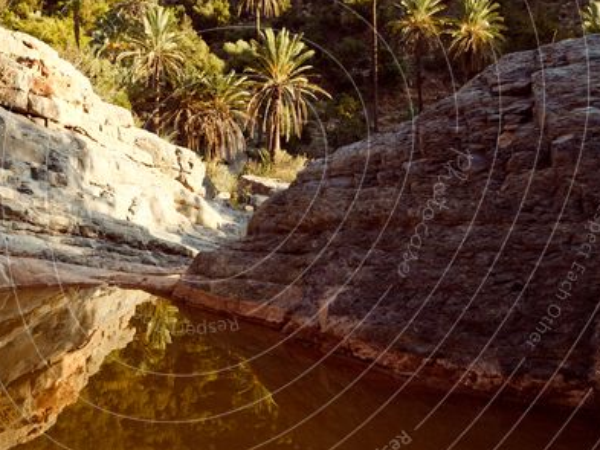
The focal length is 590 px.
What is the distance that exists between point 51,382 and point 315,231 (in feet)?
14.9

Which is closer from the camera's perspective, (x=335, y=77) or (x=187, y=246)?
(x=187, y=246)

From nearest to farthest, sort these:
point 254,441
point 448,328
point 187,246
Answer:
point 254,441 < point 448,328 < point 187,246

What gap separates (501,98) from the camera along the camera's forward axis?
8.08m

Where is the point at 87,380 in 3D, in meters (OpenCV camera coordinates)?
(-2.25, 1.64, 5.99)

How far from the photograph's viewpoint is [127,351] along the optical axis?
7184 millimetres

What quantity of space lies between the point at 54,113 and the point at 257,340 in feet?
41.2

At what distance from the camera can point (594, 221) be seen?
635cm

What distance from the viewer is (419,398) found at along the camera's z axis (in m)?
5.83

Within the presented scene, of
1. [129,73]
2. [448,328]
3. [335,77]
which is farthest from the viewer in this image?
[335,77]

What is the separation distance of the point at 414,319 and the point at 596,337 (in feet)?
6.01

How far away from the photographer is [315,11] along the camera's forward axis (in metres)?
49.7

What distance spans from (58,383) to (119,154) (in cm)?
1499

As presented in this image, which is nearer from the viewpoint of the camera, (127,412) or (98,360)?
(127,412)

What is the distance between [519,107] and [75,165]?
42.5 ft

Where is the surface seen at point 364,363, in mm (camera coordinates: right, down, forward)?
(696, 1583, 6883)

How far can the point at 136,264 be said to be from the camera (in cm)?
1434

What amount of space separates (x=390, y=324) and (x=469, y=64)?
37.0m

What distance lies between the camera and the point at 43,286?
1205 centimetres

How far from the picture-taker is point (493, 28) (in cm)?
3936

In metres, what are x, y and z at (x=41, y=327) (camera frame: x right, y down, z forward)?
(-3.89, 1.54, 8.44)

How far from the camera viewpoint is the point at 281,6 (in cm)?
4556

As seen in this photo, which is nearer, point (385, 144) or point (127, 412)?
point (127, 412)
